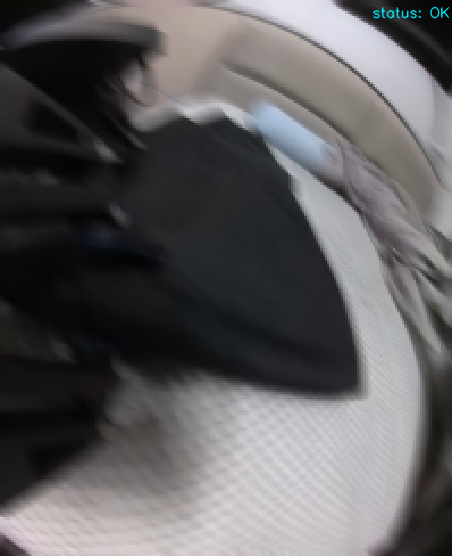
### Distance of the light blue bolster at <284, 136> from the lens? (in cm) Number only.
65.8

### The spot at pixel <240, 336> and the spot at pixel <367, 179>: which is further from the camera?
spot at pixel <367, 179>

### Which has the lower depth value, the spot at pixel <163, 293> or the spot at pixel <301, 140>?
spot at pixel <163, 293>

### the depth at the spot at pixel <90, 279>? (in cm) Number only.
10.4

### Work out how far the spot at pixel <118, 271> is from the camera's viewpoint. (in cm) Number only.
10.9

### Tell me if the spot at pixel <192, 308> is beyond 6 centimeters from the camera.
yep

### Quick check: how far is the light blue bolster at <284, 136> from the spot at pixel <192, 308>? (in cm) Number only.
84.3

